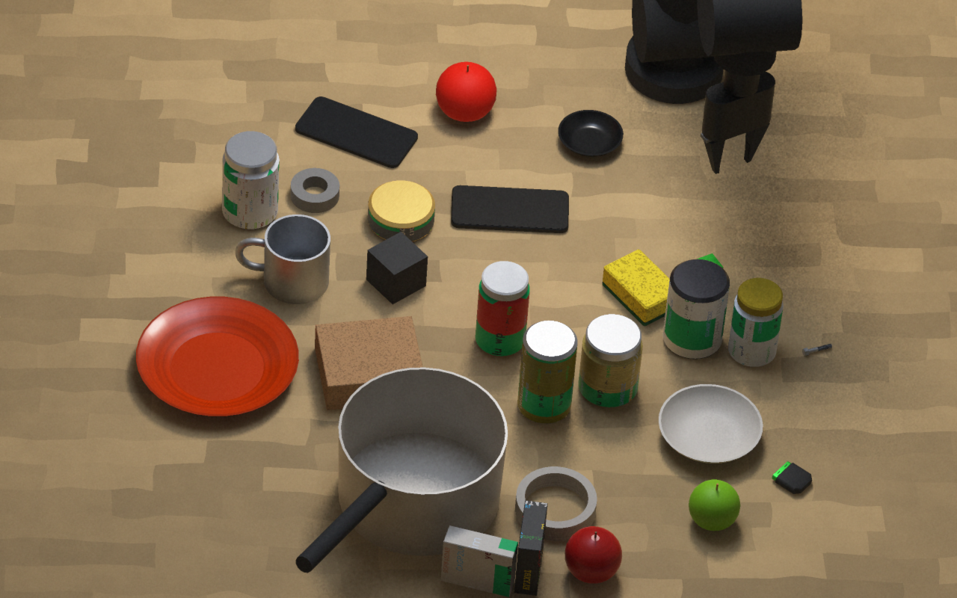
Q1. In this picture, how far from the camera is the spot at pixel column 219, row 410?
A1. 502 centimeters.

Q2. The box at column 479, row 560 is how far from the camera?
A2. 483 centimeters.

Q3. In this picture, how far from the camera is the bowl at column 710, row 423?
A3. 507 centimeters.

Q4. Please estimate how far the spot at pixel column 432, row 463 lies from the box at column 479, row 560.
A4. 20 centimeters.

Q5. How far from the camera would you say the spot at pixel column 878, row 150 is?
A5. 542 centimeters.

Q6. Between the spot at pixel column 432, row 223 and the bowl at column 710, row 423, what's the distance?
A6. 47 centimeters.

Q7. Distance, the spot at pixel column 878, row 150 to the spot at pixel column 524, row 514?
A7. 86 centimeters.

